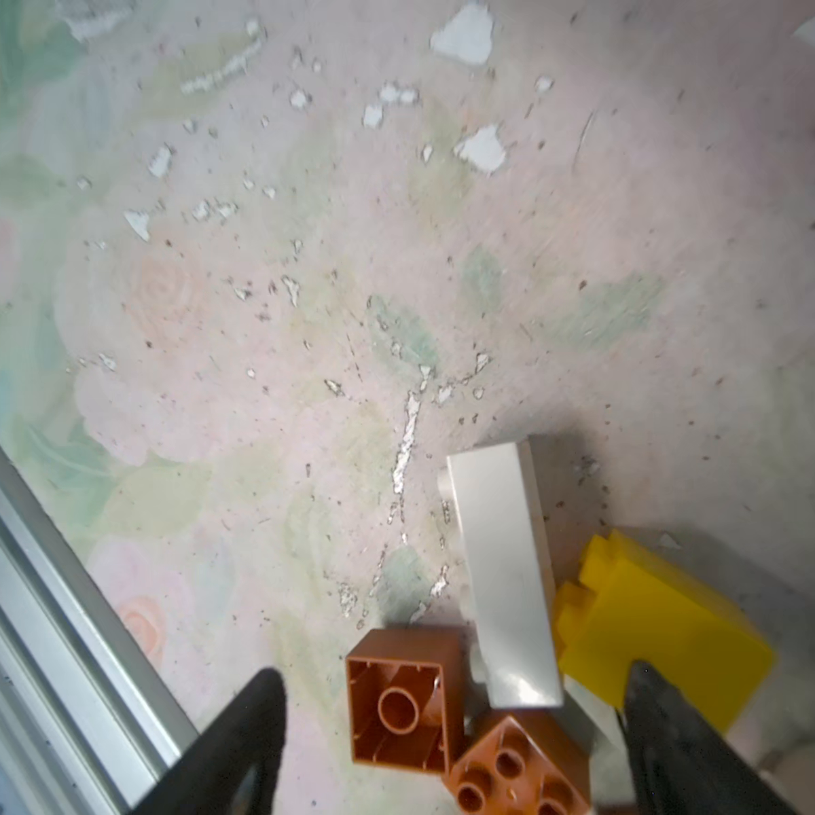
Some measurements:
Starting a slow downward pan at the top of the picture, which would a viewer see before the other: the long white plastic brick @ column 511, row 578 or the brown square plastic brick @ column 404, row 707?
the long white plastic brick
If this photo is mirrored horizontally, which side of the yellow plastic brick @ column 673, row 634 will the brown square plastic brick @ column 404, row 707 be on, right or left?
right
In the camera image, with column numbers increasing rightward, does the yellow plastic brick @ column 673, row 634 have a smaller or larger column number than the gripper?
larger
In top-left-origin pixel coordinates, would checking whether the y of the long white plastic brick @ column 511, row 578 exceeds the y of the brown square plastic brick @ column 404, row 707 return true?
no
